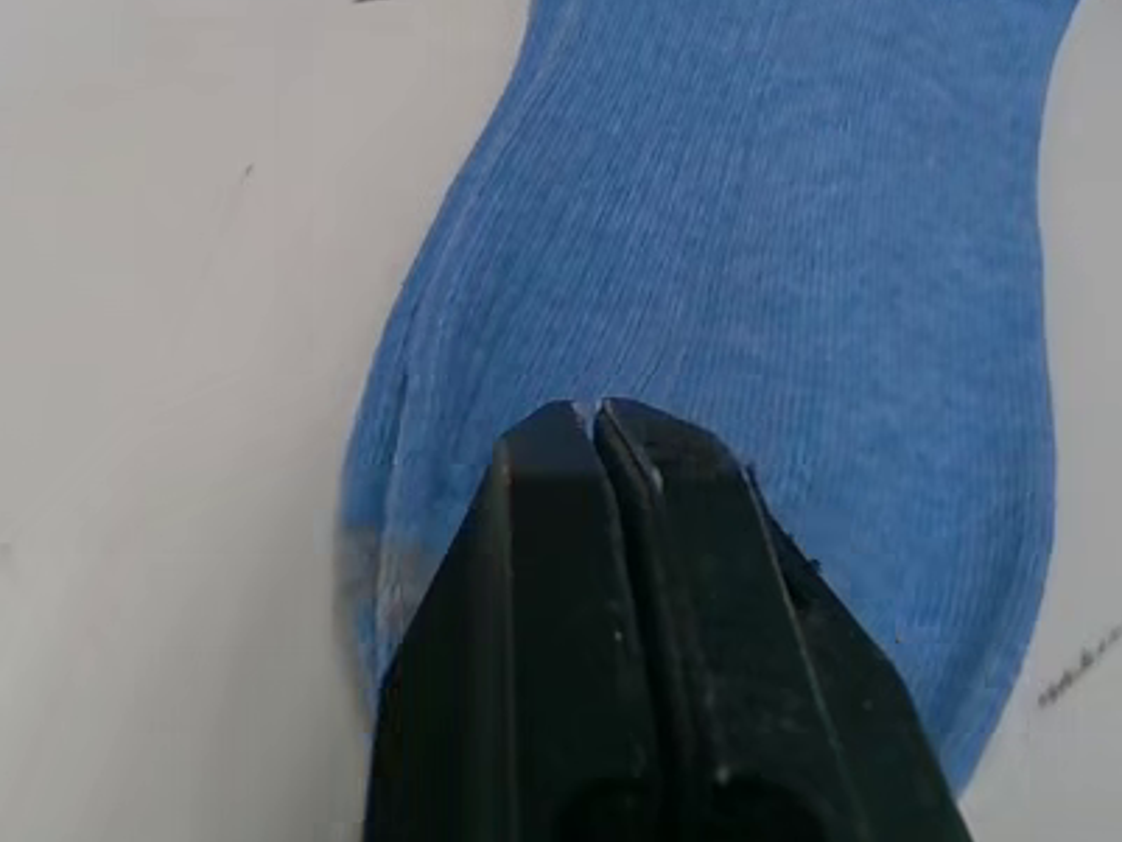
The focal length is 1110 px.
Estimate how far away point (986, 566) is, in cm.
12.0
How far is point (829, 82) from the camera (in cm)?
15.8
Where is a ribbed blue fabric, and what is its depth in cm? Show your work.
Pixel: (745, 211)
Edges: (463, 172), (1039, 278)
Apparent size = √((1039 − 463)² + (278 − 172)²) = 586 px
Real size ≈ 7.6 cm
Depth = focal length × real size ÷ apparent size = 1110 × 7.6 ÷ 586 = 14.4 cm
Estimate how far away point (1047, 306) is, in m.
0.147
